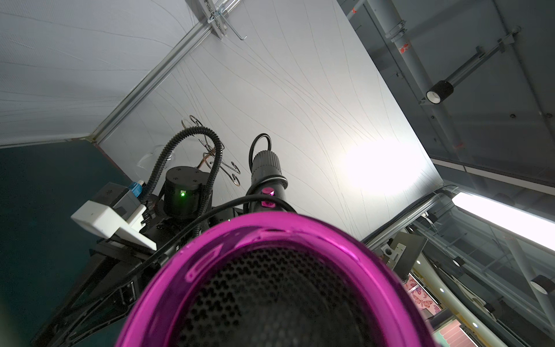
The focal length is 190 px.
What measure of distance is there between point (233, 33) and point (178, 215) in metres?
0.628

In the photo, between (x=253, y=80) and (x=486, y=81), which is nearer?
(x=253, y=80)

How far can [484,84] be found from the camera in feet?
7.294

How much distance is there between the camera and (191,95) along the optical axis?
2.312 feet

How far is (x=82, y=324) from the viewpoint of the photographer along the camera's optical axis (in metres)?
0.197

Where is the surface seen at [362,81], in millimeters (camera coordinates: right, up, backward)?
(326, 297, -718)

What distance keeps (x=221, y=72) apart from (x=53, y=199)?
56.4cm

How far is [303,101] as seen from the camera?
726mm

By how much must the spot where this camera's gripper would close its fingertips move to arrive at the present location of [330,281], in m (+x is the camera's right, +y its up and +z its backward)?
(0.018, 0.016, 0.032)

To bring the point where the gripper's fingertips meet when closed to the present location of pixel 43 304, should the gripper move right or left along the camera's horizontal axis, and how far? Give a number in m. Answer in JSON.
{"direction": "left", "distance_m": 0.410}

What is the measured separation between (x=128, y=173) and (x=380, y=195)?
987mm

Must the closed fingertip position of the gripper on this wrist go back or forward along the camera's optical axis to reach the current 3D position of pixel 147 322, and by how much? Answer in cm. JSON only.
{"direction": "back", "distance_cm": 4.5}

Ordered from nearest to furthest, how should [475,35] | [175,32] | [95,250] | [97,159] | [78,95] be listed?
[95,250]
[78,95]
[175,32]
[97,159]
[475,35]

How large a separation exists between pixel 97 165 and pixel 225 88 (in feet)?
1.562

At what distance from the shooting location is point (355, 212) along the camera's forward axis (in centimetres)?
83.2

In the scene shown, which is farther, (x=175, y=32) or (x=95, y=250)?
(x=175, y=32)

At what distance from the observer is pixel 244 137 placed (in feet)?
2.442

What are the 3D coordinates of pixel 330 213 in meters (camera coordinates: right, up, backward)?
(0.241, -0.182, -0.828)

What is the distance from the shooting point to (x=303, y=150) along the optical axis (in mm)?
765

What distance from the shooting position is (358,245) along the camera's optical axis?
6.6cm

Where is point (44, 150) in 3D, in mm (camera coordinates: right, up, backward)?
(-606, 41, -511)

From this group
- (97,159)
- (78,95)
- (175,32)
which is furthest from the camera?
(97,159)

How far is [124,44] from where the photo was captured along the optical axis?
488mm

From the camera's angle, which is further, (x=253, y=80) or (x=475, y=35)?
(x=475, y=35)

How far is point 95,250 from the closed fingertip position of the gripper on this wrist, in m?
0.262

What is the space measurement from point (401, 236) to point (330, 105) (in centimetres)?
63.5

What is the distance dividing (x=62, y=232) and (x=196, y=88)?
1.710ft
